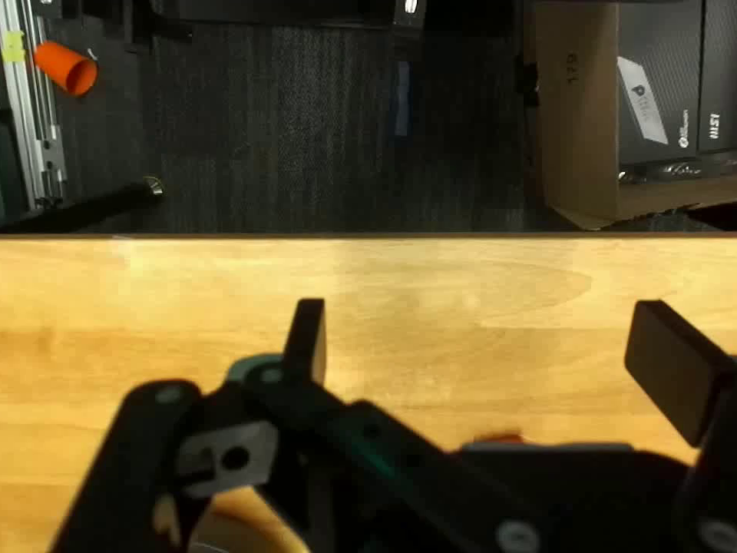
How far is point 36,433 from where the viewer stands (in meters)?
0.493

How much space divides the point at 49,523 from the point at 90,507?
53.9 centimetres

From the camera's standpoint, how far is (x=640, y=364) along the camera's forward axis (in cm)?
15.4

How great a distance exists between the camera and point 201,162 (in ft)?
3.678

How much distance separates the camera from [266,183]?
1123 mm

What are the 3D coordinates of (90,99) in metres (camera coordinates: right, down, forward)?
(-0.540, -0.344, 1.107)

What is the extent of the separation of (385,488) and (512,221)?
42.91 inches

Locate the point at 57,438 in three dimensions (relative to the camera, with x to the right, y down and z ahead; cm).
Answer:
(-26.9, 14.1, 49.2)

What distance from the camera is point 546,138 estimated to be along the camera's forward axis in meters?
0.850

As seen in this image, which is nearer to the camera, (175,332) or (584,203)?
(175,332)

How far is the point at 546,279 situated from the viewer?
418mm

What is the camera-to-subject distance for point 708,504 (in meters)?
0.072

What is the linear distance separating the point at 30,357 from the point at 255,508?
0.748ft

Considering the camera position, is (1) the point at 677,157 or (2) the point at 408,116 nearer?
(1) the point at 677,157

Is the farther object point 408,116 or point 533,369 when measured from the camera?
point 408,116

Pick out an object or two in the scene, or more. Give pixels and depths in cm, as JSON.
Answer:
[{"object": "floor", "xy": [308, 115], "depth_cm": 107.8}, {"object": "tabletop", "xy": [423, 285], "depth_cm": 42.7}, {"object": "orange cup", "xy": [57, 64], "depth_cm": 104.3}]

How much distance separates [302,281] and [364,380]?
0.311ft

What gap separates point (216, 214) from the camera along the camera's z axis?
1.149 metres
